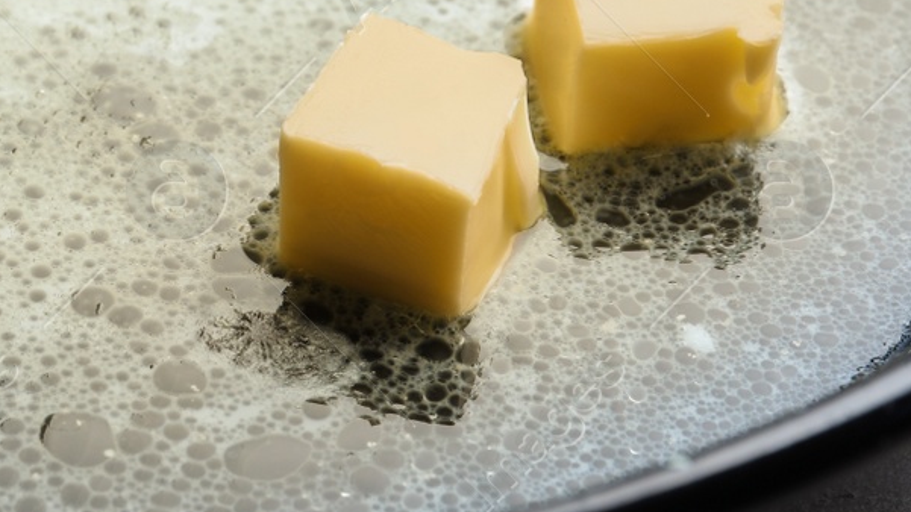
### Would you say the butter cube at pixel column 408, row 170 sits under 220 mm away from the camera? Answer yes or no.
no

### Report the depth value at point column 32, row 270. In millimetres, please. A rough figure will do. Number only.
319

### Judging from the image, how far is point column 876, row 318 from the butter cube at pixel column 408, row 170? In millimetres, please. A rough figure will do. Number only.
49

